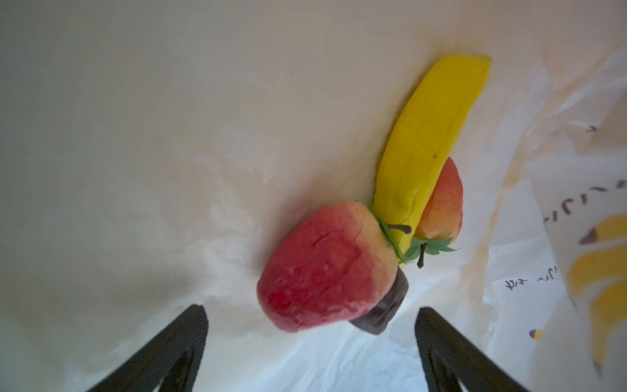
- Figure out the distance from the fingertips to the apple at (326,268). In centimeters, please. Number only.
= 2.1
